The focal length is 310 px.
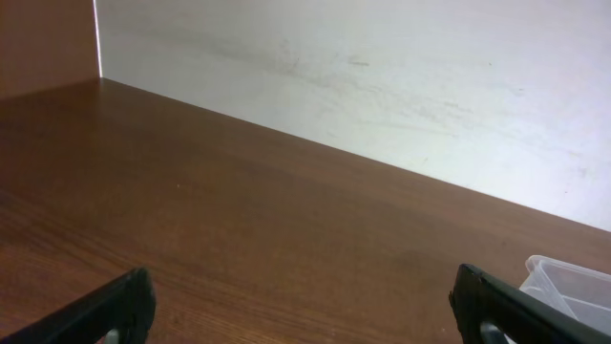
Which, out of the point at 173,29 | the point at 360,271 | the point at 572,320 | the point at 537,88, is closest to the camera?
the point at 572,320

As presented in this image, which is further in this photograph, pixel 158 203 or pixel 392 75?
pixel 392 75

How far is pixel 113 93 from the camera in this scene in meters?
0.612

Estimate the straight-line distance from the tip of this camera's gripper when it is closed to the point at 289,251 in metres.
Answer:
0.263

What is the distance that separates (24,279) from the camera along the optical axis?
252 mm

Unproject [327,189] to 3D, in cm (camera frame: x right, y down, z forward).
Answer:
(3.4, 2.7, 48.8)

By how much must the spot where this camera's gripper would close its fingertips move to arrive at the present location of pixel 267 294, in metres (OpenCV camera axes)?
(-0.036, 0.083, 0.200)

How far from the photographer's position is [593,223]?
59.7cm

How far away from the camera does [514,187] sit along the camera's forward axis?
1.958 feet

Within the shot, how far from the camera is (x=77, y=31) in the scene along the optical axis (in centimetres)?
59.4

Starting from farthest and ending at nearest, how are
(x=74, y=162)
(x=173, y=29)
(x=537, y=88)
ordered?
(x=173, y=29) > (x=537, y=88) > (x=74, y=162)

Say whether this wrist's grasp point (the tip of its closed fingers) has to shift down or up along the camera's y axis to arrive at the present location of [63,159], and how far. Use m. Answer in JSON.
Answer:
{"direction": "up", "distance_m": 0.051}

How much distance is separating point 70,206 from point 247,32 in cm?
40.7

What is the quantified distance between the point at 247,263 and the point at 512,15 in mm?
537

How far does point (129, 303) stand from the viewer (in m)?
0.082

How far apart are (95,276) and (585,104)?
2.382 feet

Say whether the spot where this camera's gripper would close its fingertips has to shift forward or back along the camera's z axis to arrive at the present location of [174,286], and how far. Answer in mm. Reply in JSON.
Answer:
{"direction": "forward", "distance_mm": 183}

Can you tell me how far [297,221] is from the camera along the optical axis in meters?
0.403

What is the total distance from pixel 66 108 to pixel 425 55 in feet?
2.018

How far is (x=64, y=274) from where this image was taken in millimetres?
263

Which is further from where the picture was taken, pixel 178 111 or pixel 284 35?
pixel 178 111

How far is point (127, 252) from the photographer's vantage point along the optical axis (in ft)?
0.976

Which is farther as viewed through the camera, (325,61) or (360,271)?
(325,61)

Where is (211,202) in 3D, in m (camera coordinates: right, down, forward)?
(-0.121, 0.038, 0.395)

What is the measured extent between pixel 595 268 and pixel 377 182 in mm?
352

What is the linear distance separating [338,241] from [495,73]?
400mm

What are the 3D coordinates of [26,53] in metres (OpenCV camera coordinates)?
(-0.476, -0.203, 0.522)
